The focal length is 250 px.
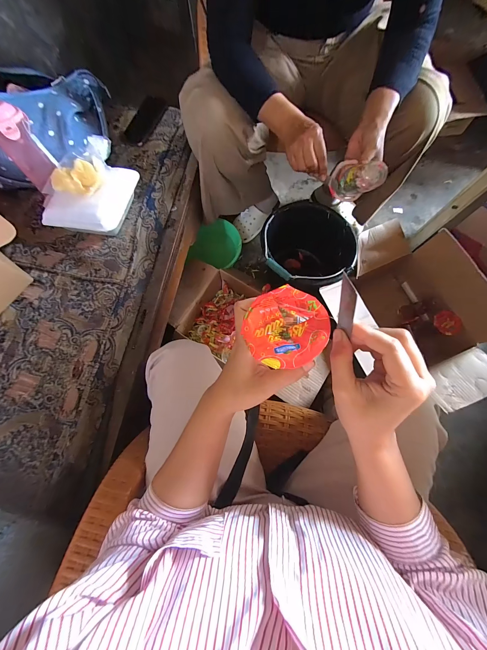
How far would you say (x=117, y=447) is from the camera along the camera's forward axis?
1.715ft

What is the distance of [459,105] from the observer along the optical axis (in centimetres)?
95.0

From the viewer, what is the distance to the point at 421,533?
0.24 metres

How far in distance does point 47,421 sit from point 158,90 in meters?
1.67

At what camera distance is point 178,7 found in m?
1.21

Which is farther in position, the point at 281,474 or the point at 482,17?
the point at 482,17

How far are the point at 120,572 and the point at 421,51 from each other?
3.054 feet

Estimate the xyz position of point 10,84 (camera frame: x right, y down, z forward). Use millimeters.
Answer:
(-539, -557, 584)

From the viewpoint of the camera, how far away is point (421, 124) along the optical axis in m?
0.55

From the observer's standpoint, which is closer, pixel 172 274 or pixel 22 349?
pixel 22 349

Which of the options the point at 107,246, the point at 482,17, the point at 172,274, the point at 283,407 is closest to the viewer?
the point at 283,407

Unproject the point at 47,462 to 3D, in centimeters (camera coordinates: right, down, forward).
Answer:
(-36.2, 25.4, 46.6)

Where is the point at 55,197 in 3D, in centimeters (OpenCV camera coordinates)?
(-40.5, -27.4, 54.3)

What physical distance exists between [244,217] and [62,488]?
3.026 feet

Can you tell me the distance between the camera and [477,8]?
33.49 inches

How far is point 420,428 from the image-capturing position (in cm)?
39.3

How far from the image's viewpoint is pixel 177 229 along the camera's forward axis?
656mm

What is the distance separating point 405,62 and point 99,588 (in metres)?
0.91

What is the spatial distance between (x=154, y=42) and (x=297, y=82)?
1091 mm

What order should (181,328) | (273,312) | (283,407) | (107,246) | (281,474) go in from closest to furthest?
1. (273,312)
2. (281,474)
3. (283,407)
4. (107,246)
5. (181,328)

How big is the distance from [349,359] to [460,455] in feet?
3.05

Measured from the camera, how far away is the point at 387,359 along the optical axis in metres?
0.19

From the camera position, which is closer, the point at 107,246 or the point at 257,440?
the point at 257,440
